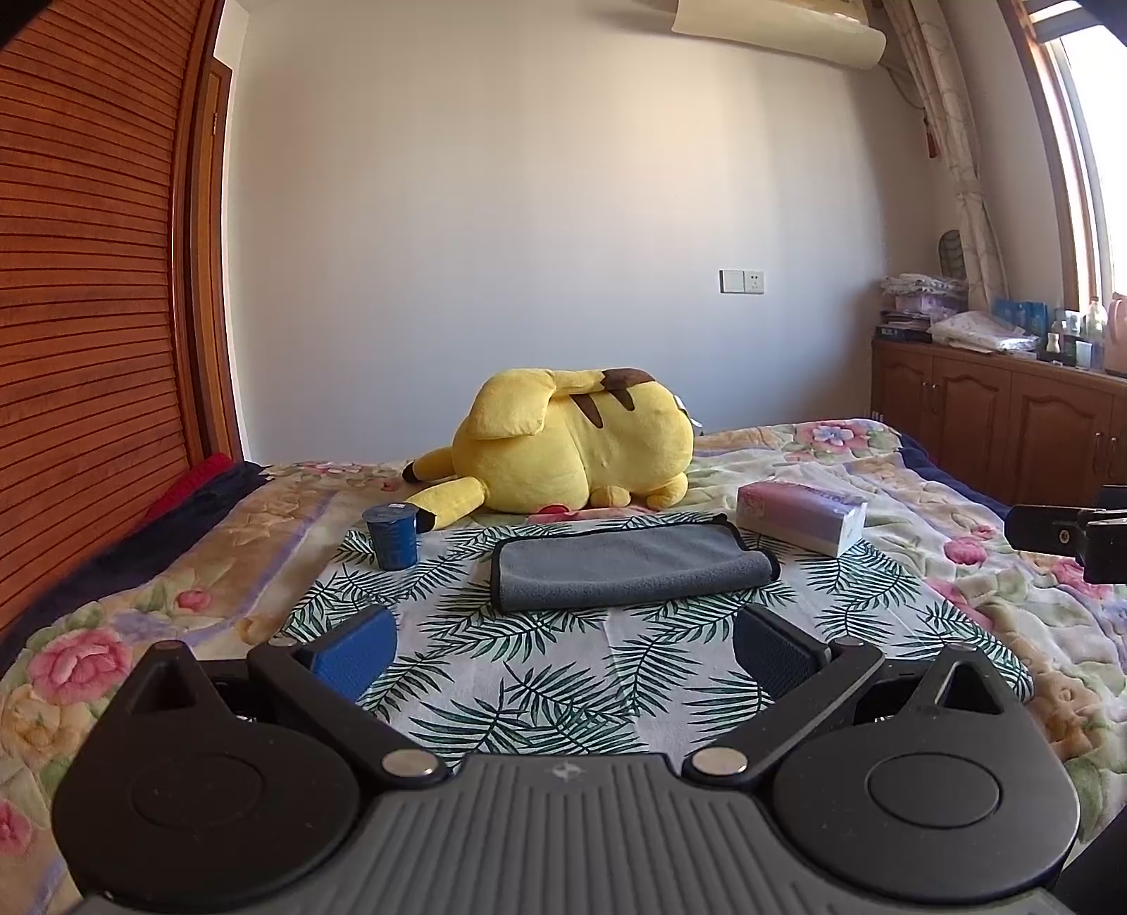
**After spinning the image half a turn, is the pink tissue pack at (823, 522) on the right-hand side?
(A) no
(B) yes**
(A)

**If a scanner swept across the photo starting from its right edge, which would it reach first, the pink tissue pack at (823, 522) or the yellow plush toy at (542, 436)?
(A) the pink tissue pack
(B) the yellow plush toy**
(A)

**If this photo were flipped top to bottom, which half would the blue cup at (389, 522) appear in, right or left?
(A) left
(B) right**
(A)

